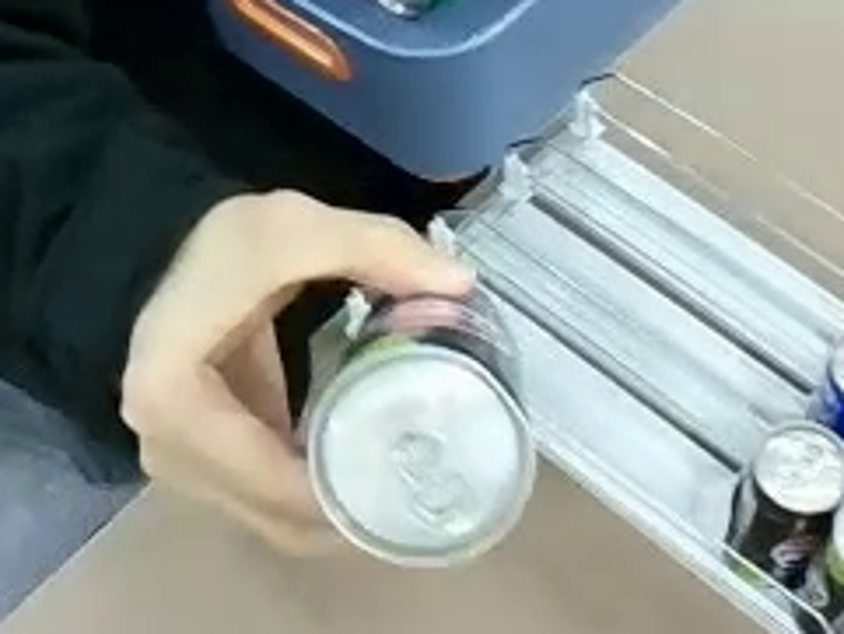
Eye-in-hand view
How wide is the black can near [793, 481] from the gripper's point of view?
about 49 mm
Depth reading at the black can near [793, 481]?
about 619 mm
